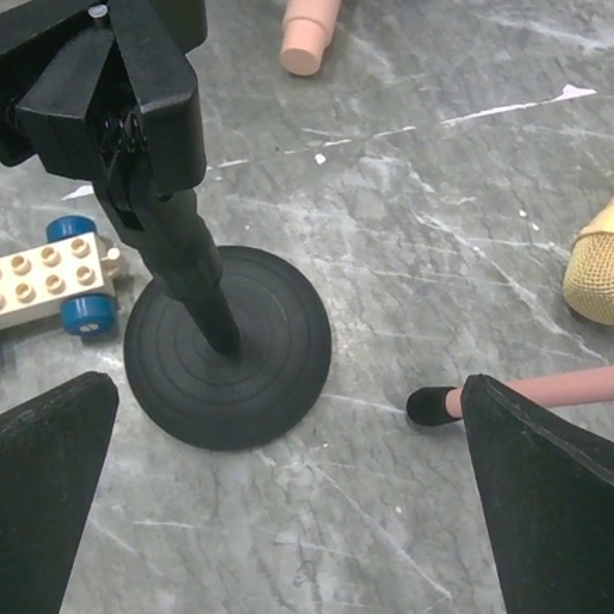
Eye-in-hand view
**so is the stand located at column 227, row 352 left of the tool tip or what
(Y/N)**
Y.

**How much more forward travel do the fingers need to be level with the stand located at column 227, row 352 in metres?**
Approx. 0.102 metres.

